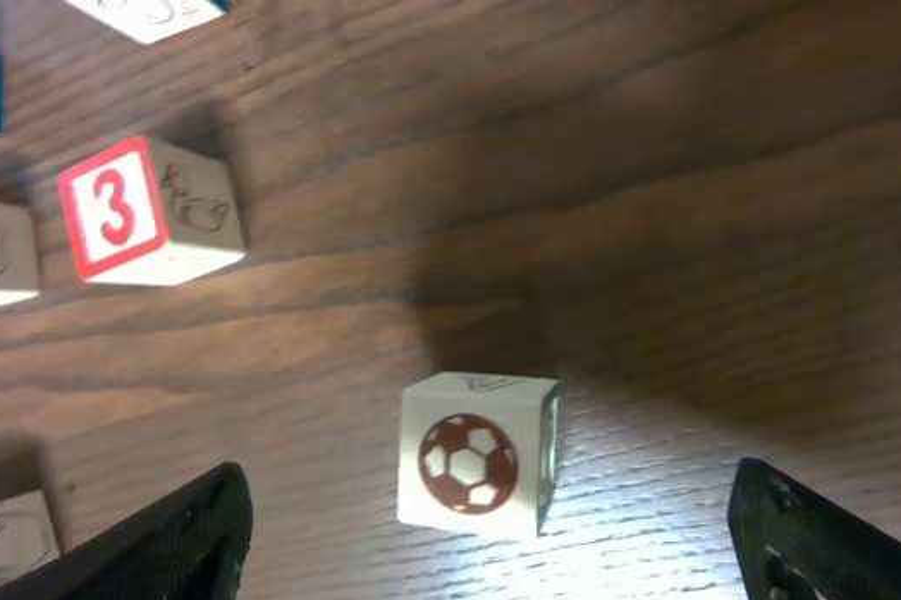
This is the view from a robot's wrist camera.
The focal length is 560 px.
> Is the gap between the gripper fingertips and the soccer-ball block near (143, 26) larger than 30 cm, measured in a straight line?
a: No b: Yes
a
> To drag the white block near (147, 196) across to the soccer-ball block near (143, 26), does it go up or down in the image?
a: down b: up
b
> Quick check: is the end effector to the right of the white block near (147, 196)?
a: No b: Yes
b
